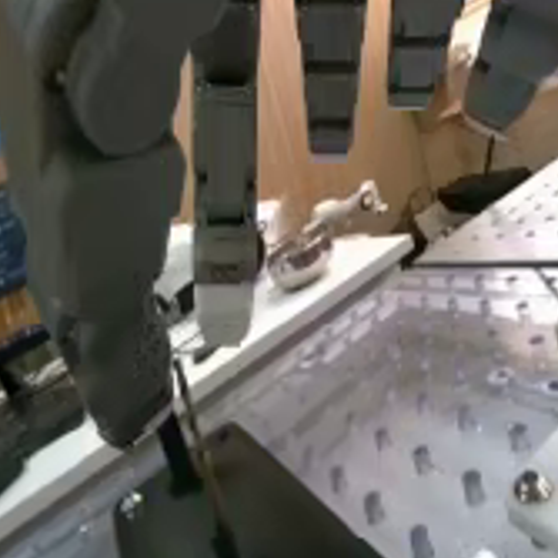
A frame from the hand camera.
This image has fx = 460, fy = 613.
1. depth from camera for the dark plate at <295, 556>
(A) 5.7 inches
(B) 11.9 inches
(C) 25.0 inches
(A)
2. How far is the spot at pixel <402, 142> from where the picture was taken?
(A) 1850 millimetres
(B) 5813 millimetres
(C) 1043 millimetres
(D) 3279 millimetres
(D)
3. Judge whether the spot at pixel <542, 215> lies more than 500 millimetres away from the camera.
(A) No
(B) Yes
(A)
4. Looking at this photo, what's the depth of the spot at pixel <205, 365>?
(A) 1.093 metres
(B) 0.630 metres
(B)
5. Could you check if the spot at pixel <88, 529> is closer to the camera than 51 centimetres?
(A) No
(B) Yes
(B)
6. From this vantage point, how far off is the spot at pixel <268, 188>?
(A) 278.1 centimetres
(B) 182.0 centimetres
(A)
